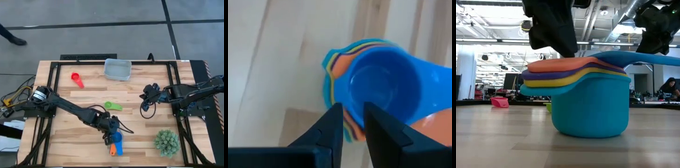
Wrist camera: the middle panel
Forward distance along the tool axis, fingertips to the blue cup at column 385, row 90? Close to 5.4 centimetres.
In order to align with the blue cup at column 385, row 90, should the arm translate left or right? The blue cup at column 385, row 90? right.
